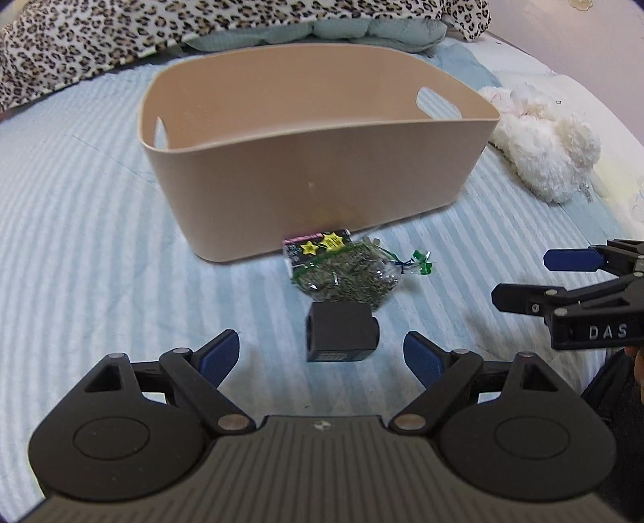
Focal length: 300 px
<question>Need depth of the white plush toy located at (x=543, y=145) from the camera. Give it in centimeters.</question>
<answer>Around 27.9 centimeters.</answer>
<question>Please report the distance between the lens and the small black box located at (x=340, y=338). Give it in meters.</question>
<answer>Around 0.173 meters.</answer>
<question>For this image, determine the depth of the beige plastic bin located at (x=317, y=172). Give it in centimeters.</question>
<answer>Around 17.3 centimeters.</answer>
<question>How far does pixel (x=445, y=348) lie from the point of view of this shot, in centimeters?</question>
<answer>Around 20.6 centimeters.</answer>
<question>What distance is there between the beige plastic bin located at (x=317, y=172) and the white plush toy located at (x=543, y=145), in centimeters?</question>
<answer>Around 31.1 centimeters.</answer>
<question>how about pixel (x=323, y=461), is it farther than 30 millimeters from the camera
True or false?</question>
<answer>True.</answer>
